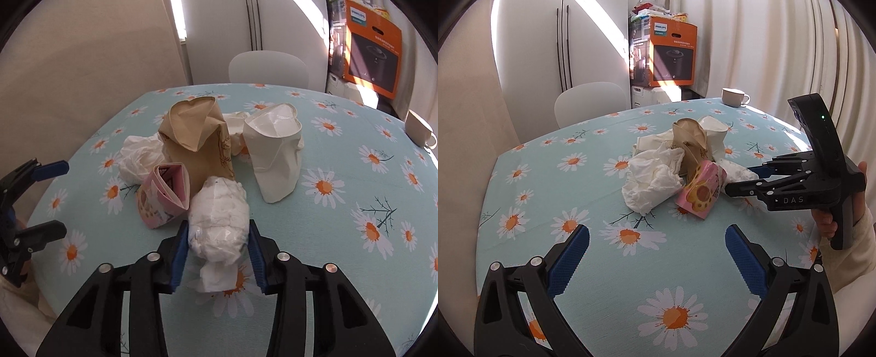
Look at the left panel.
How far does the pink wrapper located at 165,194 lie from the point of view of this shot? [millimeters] 113 millimeters
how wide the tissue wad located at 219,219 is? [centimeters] 3.9 centimeters
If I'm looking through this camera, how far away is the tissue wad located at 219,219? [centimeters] 10.5 centimeters
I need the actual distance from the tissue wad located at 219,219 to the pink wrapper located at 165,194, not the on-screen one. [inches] 1.6 inches
